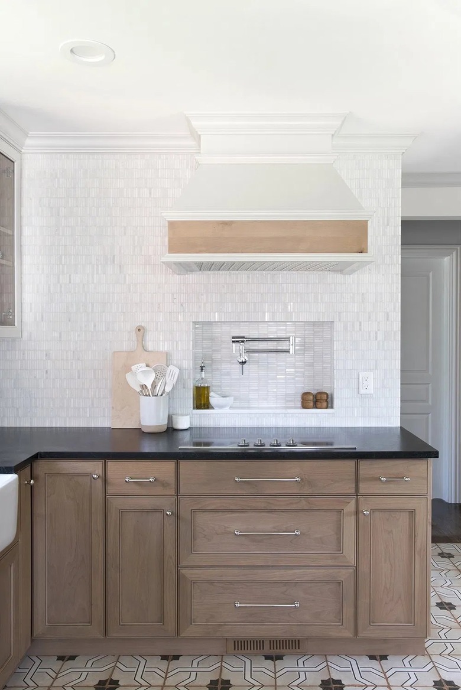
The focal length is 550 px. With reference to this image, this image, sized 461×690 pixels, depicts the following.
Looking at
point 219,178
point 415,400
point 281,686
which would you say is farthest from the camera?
point 415,400

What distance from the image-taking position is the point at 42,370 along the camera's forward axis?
3.02 m

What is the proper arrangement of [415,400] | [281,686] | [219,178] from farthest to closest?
[415,400], [219,178], [281,686]

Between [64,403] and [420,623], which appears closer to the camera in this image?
[420,623]

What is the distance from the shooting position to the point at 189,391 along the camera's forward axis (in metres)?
3.02

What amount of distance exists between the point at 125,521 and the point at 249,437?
71cm

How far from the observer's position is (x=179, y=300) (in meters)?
3.01

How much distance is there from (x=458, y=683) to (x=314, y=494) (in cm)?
94

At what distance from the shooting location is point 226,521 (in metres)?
2.41

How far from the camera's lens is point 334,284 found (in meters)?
3.01

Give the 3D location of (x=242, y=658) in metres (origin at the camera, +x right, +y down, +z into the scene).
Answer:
(0.05, 1.38, 2.44)

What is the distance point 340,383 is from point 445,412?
6.54 ft

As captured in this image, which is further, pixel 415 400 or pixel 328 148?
pixel 415 400

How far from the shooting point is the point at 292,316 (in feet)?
9.89

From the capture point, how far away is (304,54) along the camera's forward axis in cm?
205

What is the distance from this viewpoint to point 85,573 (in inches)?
94.7

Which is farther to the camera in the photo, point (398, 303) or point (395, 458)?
point (398, 303)

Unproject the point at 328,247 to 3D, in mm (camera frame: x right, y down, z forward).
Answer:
(453, -450, 2551)

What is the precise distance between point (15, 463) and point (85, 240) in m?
1.32

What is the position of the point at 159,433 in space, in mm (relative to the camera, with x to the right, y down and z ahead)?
(-365, 453, 2842)

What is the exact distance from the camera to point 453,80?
2.23 metres

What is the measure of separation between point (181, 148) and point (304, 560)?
2141 millimetres

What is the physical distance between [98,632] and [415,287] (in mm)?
3447
